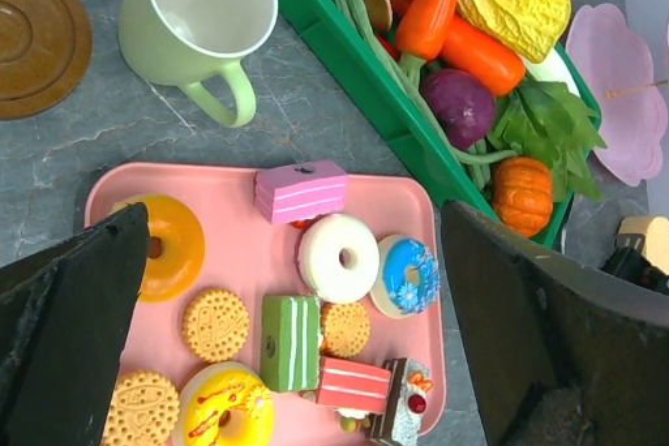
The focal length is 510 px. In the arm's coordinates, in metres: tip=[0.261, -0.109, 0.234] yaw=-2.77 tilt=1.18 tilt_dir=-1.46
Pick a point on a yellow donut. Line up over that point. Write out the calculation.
Yellow donut: pixel (227, 411)
Where the gripper would land: (111, 249)
Error right in the picture ≈ 0.083 m
Error up in the picture ≈ -0.106 m
Picture right, in the arm's axes = (cos(yaw), sin(yaw)) = (cos(-2.77), sin(-2.77)) = (-0.932, -0.363)
Picture up, in the arm's axes = (-sin(yaw), cos(yaw)) = (0.363, -0.932)
Move = error right × picture right + error up × picture up = 0.083 × (-0.932, -0.363) + (-0.106) × (0.363, -0.932) = (-0.116, 0.069) m
Goal = tip + move = (0.261, -0.109) + (-0.116, 0.069) = (0.145, -0.040) m
Length of the move = √((-0.116)² + 0.069²) = 0.135 m
Lined up already (within 0.02 m)? 0.135 ≥ 0.02, so no
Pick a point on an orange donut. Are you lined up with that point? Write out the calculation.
Orange donut: pixel (178, 237)
Where the gripper would land: (111, 249)
Error right in the picture ≈ 0.033 m
Error up in the picture ≈ 0.008 m
Picture right, in the arm's axes = (cos(yaw), sin(yaw)) = (cos(-2.77), sin(-2.77)) = (-0.932, -0.363)
Picture up, in the arm's axes = (-sin(yaw), cos(yaw)) = (0.363, -0.932)
Move = error right × picture right + error up × picture up = 0.033 × (-0.932, -0.363) + 0.008 × (0.363, -0.932) = (-0.028, -0.019) m
Goal = tip + move = (0.261, -0.109) + (-0.028, -0.019) = (0.233, -0.128) m
Length of the move = √((-0.028)² + (-0.019)²) = 0.034 m
Lined up (within 0.02 m)? 0.034 ≥ 0.02, so no
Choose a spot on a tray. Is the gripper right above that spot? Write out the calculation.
Tray: pixel (394, 205)
Where the gripper would land: (111, 249)
Error right in the picture ≈ 0.246 m
Error up in the picture ≈ 0.047 m
Picture right, in the arm's axes = (cos(yaw), sin(yaw)) = (cos(-2.77), sin(-2.77)) = (-0.932, -0.363)
Picture up, in the arm's axes = (-sin(yaw), cos(yaw)) = (0.363, -0.932)
Move = error right × picture right + error up × picture up = 0.246 × (-0.932, -0.363) + 0.047 × (0.363, -0.932) = (-0.212, -0.133) m
Goal = tip + move = (0.261, -0.109) + (-0.212, -0.133) = (0.049, -0.242) m
Length of the move = √((-0.212)² + (-0.133)²) = 0.250 m
Lined up (within 0.02 m)? 0.250 ≥ 0.02, so no
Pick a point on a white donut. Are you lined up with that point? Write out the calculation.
White donut: pixel (339, 283)
Where the gripper would land: (111, 249)
Error right in the picture ≈ 0.160 m
Error up in the picture ≈ -0.022 m
Picture right, in the arm's axes = (cos(yaw), sin(yaw)) = (cos(-2.77), sin(-2.77)) = (-0.932, -0.363)
Picture up, in the arm's axes = (-sin(yaw), cos(yaw)) = (0.363, -0.932)
Move = error right × picture right + error up × picture up = 0.160 × (-0.932, -0.363) + (-0.022) × (0.363, -0.932) = (-0.157, -0.038) m
Goal = tip + move = (0.261, -0.109) + (-0.157, -0.038) = (0.104, -0.147) m
Length of the move = √((-0.157)² + (-0.038)²) = 0.162 m
Lined up (within 0.02 m)? 0.162 ≥ 0.02, so no
